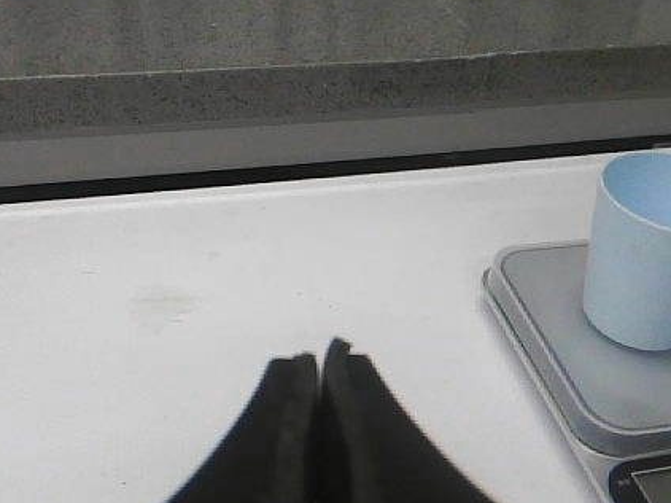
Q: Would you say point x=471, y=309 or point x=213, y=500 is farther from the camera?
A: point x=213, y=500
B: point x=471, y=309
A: B: point x=471, y=309
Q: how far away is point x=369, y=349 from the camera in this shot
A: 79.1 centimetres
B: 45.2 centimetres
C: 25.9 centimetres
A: B: 45.2 centimetres
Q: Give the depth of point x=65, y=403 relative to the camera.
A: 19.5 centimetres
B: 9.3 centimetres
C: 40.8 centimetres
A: C: 40.8 centimetres
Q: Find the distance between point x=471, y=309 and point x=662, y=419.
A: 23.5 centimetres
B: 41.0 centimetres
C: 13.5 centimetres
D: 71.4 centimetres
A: C: 13.5 centimetres
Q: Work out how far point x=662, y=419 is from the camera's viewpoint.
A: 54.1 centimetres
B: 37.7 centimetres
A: B: 37.7 centimetres
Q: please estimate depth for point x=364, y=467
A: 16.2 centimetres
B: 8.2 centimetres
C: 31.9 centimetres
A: B: 8.2 centimetres
